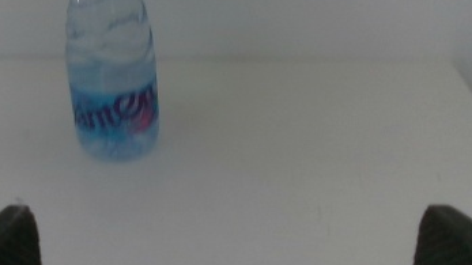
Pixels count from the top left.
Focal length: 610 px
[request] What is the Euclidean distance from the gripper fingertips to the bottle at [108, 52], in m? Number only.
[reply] 0.323
